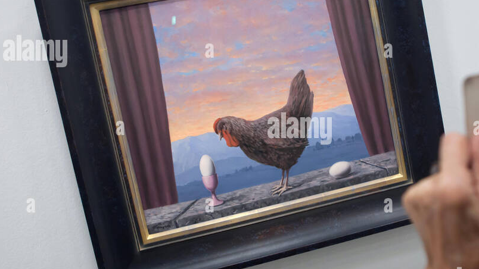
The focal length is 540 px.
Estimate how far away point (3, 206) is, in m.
1.187
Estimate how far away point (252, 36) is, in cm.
122.5
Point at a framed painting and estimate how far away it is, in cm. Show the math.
Location: (240, 92)
Edge pixels: (72, 157), (423, 21)
Size in pixels = √((423 − 72)² + (157 − 21)²) = 376 px
Actual size ≈ 85.7 cm
Depth = focal length × actual size ÷ size in pixels = 540 × 85.7 ÷ 376 = 123.1 cm
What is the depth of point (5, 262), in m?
1.198
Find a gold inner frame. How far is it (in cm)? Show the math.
Location: (268, 209)
Edge pixels: (112, 116), (393, 106)
Size in pixels = √((393 − 112)² + (116 − 106)²) = 281 px
Actual size ≈ 64.4 cm
Depth = focal length × actual size ÷ size in pixels = 540 × 64.4 ÷ 281 = 123.8 cm
